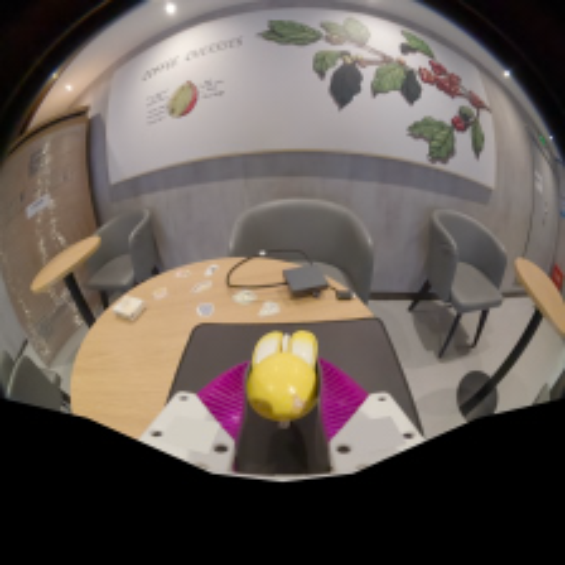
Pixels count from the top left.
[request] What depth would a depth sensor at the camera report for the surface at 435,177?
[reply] approx. 102.7cm
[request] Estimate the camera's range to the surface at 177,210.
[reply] approx. 139.4cm
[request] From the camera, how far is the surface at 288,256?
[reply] approx. 110.6cm
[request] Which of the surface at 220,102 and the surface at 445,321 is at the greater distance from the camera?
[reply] the surface at 445,321
